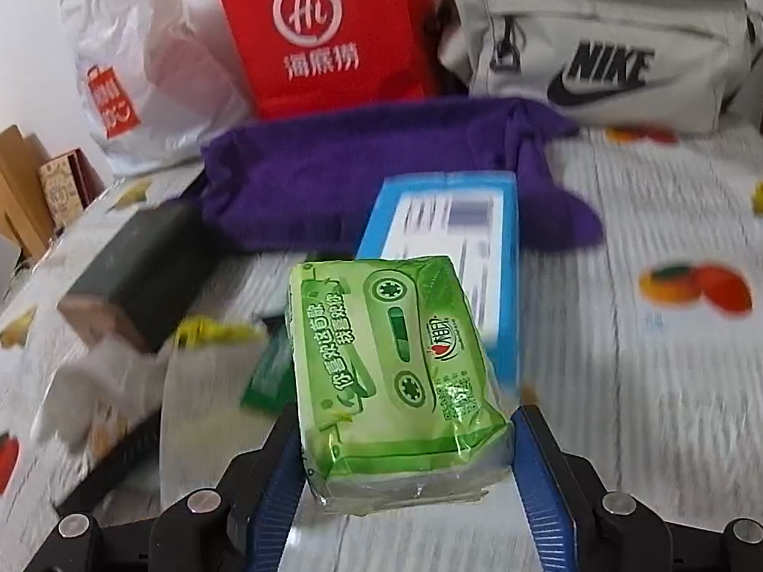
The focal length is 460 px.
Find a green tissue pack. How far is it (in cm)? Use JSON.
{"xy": [400, 416], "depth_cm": 10.7}
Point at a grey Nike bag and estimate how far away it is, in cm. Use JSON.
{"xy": [615, 47], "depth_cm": 37.7}
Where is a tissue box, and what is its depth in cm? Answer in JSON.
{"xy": [462, 219], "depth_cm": 25.5}
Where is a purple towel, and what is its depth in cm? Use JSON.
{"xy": [288, 185], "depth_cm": 43.9}
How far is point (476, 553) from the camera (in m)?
0.179
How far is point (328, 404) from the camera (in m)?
0.107
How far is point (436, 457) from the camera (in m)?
0.103
